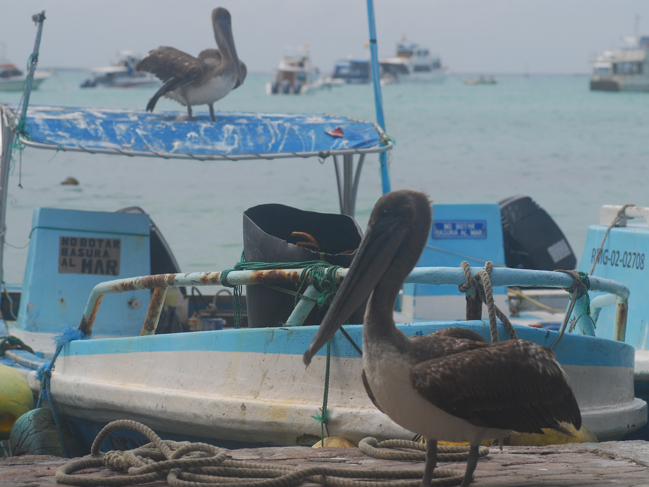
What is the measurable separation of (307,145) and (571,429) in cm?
590

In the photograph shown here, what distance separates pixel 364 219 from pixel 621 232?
96.2 feet

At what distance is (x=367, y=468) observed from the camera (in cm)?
690

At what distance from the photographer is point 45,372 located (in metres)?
10.9

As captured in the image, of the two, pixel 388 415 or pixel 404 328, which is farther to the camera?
pixel 404 328

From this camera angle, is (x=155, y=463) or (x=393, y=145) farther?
(x=393, y=145)

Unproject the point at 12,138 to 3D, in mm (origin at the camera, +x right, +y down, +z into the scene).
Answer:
(-2741, -926, 13681)

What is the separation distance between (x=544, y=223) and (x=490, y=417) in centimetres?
1358

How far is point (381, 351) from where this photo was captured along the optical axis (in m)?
5.64

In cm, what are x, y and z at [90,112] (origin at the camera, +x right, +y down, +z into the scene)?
(-224, -125, 1489)

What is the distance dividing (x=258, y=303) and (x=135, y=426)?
132cm

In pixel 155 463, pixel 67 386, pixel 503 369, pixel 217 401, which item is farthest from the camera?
pixel 67 386

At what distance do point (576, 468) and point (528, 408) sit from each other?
1.27 meters

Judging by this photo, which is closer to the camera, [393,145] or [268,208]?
[268,208]

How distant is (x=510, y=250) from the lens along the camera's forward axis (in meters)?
18.6

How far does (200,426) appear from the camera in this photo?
839 cm

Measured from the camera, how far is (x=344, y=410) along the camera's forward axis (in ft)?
25.2

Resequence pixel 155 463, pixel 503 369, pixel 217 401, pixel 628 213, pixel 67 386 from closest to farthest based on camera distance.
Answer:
pixel 503 369
pixel 155 463
pixel 217 401
pixel 67 386
pixel 628 213

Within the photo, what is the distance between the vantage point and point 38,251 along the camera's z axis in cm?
1423

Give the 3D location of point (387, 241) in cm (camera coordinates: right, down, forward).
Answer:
(24, -1, 587)

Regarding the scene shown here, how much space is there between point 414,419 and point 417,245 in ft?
2.33

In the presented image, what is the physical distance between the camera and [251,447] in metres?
8.38

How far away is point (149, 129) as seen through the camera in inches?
540
